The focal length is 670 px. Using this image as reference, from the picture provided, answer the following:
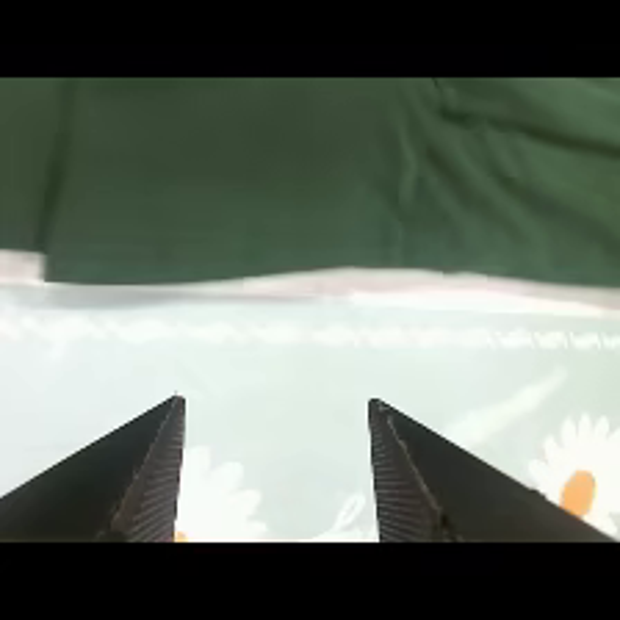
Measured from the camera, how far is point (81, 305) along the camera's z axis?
290 millimetres

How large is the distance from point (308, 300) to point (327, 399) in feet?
0.18

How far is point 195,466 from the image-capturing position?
1.065ft

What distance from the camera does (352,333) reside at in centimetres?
36.4

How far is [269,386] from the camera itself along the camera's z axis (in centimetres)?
34.1

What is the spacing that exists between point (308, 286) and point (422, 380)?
97mm

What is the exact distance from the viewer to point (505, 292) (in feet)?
1.37

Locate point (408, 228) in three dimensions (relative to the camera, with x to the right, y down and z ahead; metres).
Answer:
(0.067, -0.052, 0.375)

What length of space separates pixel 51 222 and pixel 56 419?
0.09 metres

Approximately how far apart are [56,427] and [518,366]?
0.29 metres

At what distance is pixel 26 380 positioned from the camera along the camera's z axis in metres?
0.28

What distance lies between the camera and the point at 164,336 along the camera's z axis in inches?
12.23

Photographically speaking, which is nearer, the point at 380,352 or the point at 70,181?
the point at 70,181

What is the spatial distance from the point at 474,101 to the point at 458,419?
0.19 metres

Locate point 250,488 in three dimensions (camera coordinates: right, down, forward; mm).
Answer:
(-20, 86, 341)

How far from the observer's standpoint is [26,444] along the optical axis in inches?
11.21

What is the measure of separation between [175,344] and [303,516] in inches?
4.78

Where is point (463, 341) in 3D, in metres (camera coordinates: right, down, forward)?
(0.107, 0.013, 0.405)

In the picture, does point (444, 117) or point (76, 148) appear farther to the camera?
point (444, 117)

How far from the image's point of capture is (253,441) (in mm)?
340

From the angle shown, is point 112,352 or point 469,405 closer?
point 112,352
